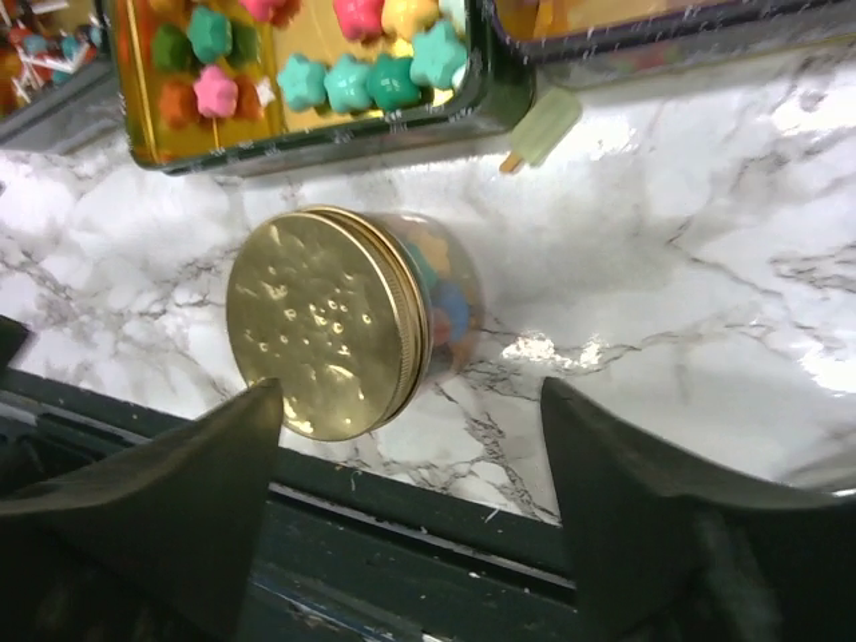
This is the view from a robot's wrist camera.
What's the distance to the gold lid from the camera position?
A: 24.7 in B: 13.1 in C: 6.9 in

C

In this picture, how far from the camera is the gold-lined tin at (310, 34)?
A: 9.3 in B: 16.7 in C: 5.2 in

A

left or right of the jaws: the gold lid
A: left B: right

A

